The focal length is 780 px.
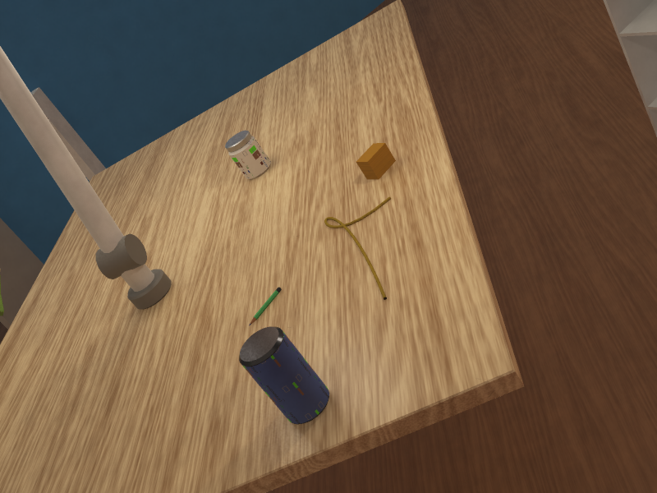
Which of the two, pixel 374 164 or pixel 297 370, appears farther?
pixel 374 164

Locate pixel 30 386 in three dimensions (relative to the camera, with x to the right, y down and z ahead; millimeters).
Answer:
(-589, 277, 1543)

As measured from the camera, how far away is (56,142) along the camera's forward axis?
143.7 cm

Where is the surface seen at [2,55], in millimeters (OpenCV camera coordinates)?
(-585, -342, 1398)

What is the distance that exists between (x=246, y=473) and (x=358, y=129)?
87.3 cm

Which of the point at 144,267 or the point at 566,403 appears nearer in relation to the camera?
the point at 144,267

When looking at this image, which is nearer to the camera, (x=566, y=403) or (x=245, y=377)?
(x=245, y=377)

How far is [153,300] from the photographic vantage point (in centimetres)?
152.0

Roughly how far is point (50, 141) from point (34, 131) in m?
0.032

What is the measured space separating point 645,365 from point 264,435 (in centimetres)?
113.6

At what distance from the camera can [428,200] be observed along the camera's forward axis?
127.5 cm

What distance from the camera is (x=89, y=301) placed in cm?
172.5

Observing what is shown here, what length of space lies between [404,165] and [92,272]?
851 mm

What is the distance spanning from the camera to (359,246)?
49.97 inches

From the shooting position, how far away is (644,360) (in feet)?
6.000

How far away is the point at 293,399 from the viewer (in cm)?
98.0

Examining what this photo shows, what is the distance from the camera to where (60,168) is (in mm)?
1440
